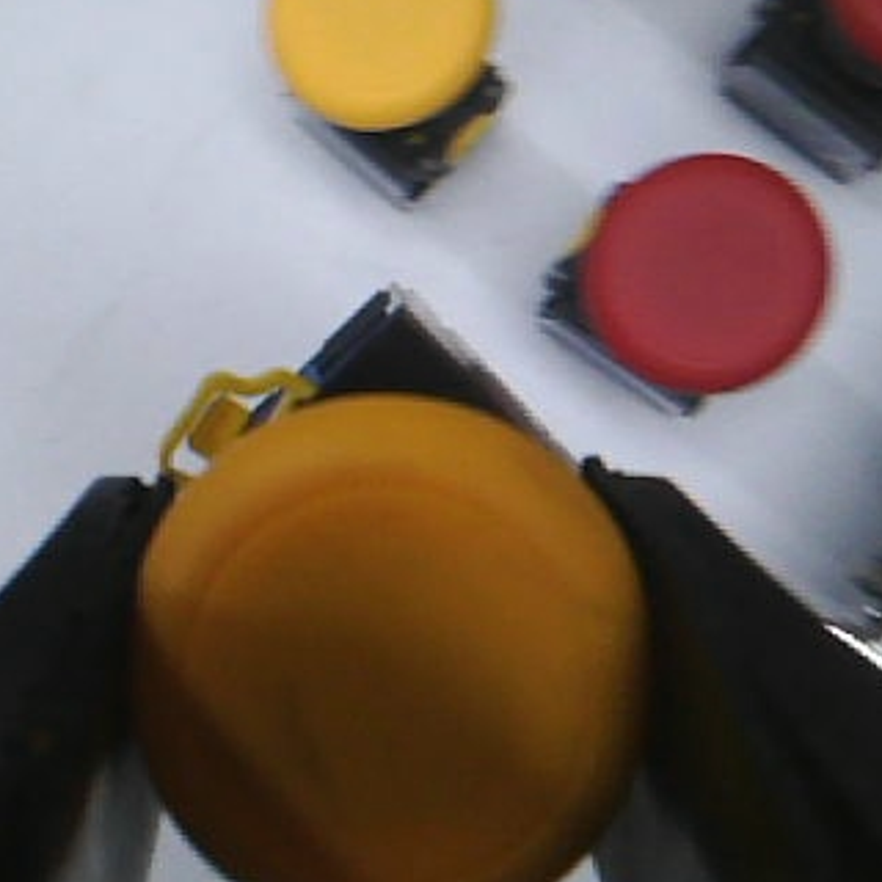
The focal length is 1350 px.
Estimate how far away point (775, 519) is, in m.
0.277
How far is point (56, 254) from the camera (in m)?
0.294
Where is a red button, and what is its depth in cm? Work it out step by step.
Position in the image: (704, 268)
Edge pixels: (653, 378), (759, 166)
Size in the image = √((759 - 653)² + (378 - 166)²) = 237 px
True size ≈ 3.7 cm
Depth = focal length × true size / size in the image = 1350 × 3.7 / 237 = 21.1 cm
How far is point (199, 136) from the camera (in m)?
0.295
